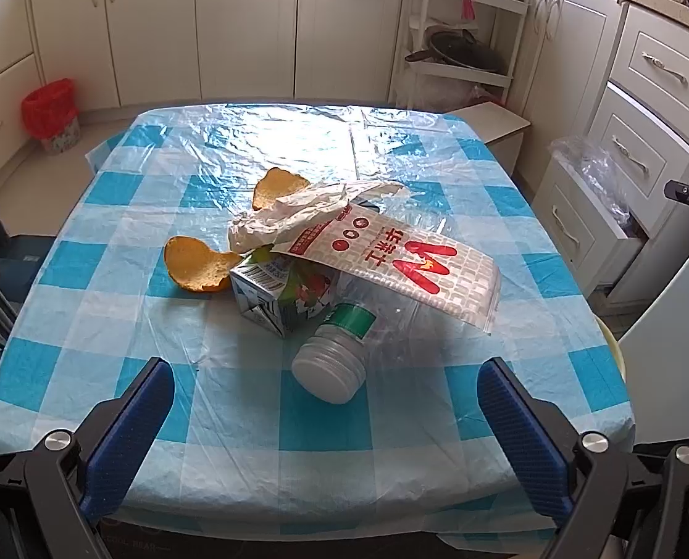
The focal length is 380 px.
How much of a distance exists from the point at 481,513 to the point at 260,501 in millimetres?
179

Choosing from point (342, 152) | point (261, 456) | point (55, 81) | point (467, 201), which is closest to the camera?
point (261, 456)

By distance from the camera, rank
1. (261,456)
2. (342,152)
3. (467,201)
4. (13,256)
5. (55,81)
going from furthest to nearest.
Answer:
1. (55,81)
2. (13,256)
3. (342,152)
4. (467,201)
5. (261,456)

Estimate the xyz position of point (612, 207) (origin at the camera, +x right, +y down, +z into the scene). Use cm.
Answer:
(58.8, -14.4, 66.6)

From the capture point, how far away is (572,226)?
775 millimetres

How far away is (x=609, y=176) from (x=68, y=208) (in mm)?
1487

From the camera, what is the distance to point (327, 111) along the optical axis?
0.50 metres

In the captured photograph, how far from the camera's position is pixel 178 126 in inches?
17.41

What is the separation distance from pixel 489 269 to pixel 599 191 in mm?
676

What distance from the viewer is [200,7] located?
1.02 metres

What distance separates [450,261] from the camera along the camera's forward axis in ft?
0.79

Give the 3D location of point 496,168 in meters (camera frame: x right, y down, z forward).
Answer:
(0.198, -0.140, 0.447)

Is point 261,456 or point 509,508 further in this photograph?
point 509,508

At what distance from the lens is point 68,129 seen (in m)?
1.10

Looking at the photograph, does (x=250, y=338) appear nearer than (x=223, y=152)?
Yes

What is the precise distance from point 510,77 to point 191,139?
3.713ft

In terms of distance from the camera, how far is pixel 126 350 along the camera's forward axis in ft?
0.76

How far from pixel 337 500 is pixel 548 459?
154mm

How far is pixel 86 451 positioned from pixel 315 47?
4.691 feet

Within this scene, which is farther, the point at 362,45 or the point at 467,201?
the point at 362,45

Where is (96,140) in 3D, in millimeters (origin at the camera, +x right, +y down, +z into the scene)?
(-979, -536, 1193)

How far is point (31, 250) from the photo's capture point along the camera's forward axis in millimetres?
782

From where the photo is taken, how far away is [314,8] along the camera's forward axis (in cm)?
107.6
